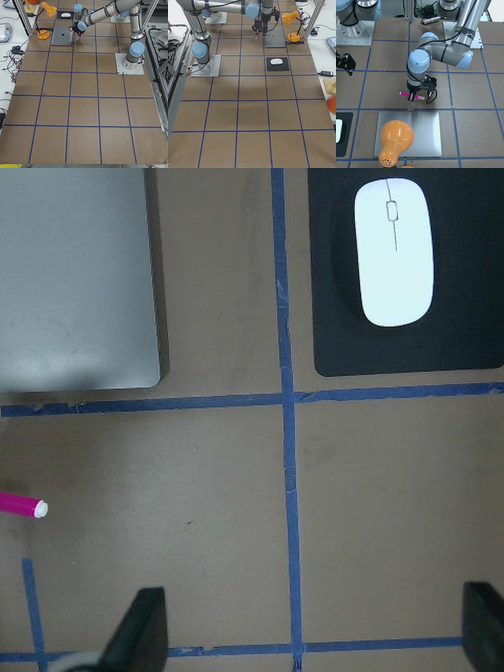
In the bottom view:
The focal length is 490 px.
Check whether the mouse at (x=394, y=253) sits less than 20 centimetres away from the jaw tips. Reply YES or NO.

NO

